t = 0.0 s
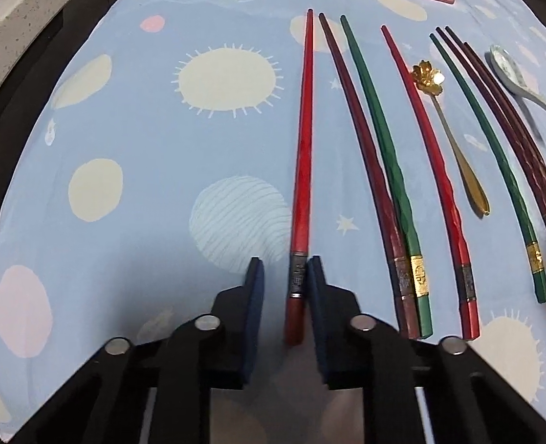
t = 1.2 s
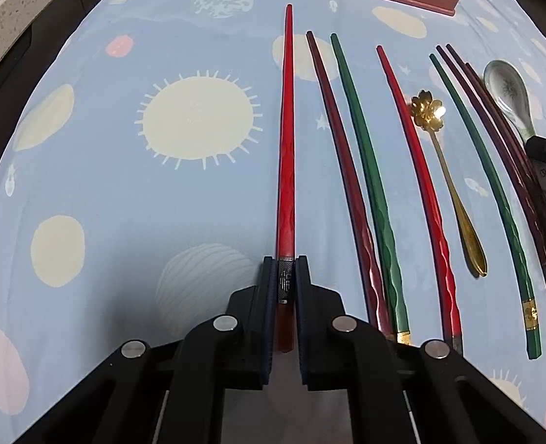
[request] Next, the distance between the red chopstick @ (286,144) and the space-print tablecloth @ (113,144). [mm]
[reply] Somewhere around 93 millimetres.
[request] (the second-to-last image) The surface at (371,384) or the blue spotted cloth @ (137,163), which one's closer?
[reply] The surface at (371,384) is closer.
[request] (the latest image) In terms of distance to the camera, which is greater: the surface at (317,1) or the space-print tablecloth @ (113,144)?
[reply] The surface at (317,1).
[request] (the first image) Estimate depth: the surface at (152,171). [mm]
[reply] The camera is 143 millimetres from the surface at (152,171).
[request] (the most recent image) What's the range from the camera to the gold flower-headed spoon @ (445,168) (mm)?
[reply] That's 156 millimetres.
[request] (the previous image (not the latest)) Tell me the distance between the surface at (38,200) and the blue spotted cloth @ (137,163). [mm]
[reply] Roughly 65 millimetres in a straight line.
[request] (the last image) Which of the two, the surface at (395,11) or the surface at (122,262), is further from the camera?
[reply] I think the surface at (395,11).
